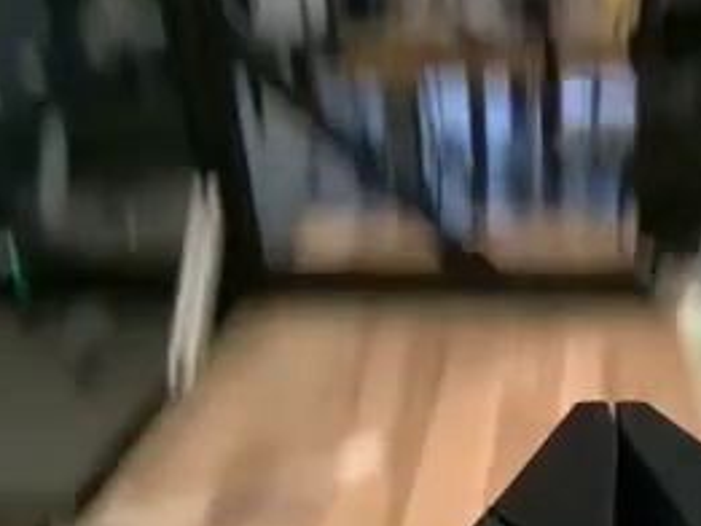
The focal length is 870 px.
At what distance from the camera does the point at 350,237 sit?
84.8cm

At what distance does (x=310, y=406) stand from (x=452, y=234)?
0.590ft

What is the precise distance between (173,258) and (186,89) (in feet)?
0.62

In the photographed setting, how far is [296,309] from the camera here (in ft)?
2.50

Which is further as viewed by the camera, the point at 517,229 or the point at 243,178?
the point at 517,229

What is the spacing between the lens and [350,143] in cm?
69.1

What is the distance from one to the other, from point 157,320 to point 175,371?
0.339 ft

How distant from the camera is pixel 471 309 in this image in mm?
727

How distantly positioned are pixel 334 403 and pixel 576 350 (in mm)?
184

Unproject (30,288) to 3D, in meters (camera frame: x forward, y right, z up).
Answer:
(0.846, -0.273, -0.024)

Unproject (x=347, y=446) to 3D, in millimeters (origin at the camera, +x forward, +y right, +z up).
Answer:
(581, 0, -120)

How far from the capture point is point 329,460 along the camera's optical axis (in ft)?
1.86

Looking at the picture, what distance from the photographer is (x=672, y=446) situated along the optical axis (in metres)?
0.09

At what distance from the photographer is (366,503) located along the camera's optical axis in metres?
0.53

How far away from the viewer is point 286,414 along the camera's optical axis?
624mm

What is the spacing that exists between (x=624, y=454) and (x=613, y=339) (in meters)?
0.59

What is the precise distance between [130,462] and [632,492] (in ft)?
1.80

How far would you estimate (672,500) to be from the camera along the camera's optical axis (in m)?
0.07

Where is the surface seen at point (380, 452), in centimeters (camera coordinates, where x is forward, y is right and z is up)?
(56.9, 2.0, -12.2)
